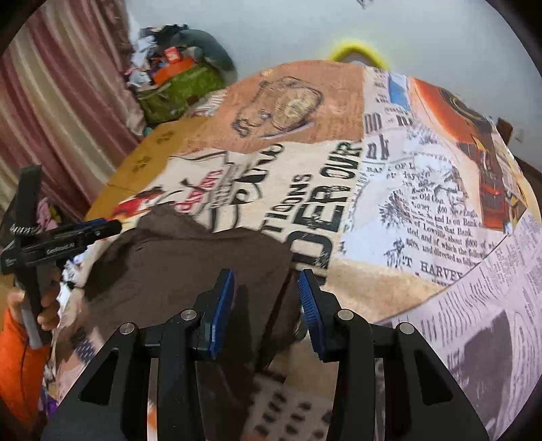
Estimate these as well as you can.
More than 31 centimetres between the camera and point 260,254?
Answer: no
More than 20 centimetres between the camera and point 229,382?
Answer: no
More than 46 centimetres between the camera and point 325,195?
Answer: no
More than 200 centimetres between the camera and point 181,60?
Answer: no
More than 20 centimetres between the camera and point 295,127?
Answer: yes
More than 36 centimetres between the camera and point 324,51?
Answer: yes
